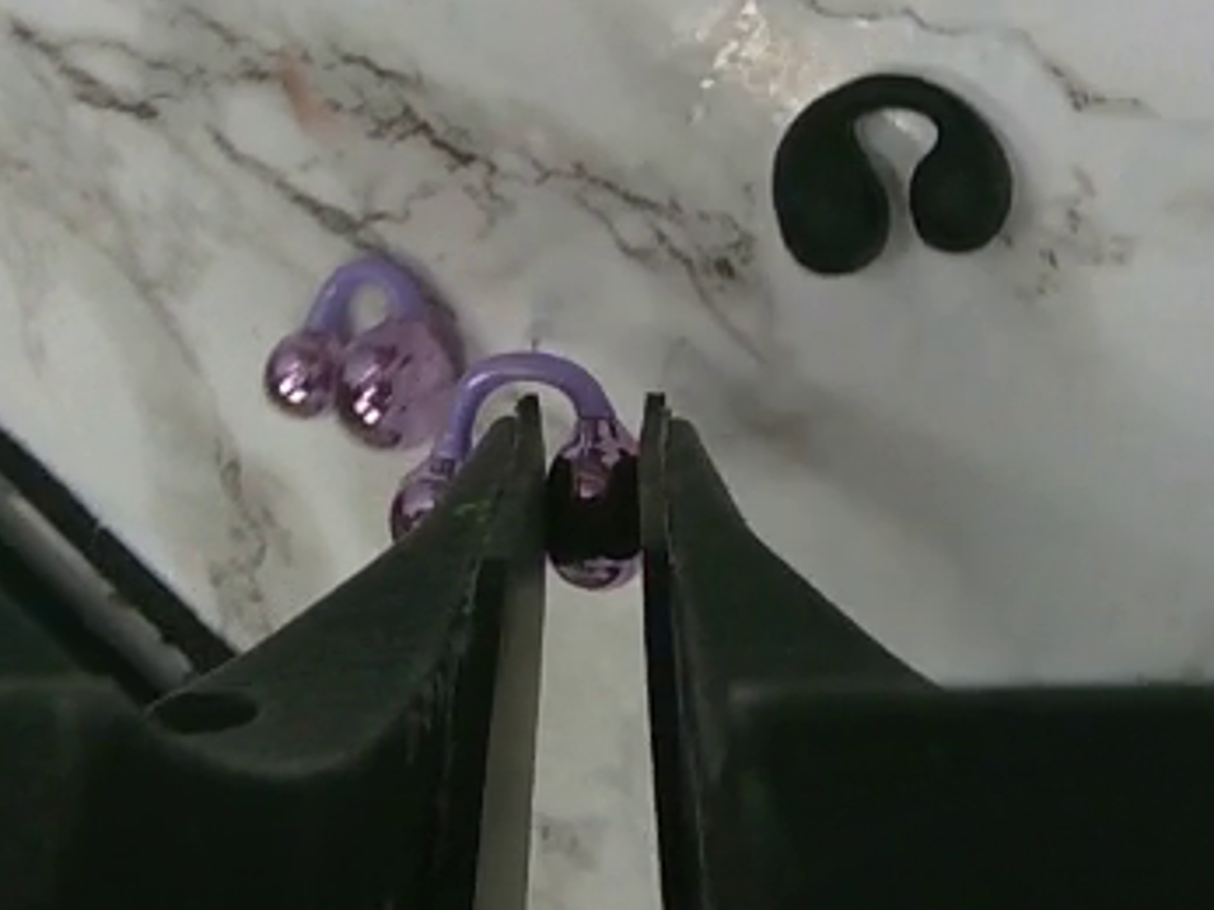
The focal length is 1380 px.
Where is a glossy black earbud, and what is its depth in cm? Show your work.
Position in the image: (834, 211)
Edges: (775, 190), (1002, 148)
Span in the image = sqrt((1002 - 775)^2 + (190 - 148)^2) = 231 px
Actual span ≈ 2.6 cm
Distance from the camera = focal length * actual span / span in the image = 1380 * 2.6 / 231 = 15.5 cm
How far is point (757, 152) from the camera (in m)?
0.171
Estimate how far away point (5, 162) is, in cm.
22.4
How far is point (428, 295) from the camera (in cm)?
19.6
